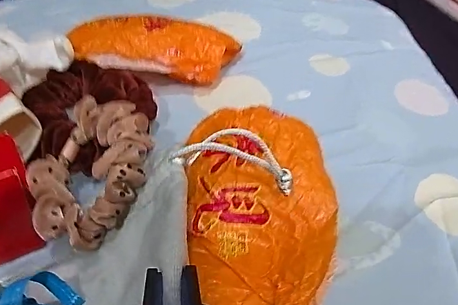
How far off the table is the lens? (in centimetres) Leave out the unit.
16.7
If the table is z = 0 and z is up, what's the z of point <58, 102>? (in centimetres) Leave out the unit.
3.5
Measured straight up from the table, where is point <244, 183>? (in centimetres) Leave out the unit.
2.6
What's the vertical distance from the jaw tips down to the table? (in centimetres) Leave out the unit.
4.6
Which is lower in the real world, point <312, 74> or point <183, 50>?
point <312, 74>
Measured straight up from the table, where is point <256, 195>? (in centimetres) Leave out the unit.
2.5
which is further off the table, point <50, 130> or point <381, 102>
point <50, 130>
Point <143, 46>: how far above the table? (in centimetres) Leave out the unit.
3.1
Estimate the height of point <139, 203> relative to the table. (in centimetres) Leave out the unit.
2.3
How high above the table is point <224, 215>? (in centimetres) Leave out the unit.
2.2
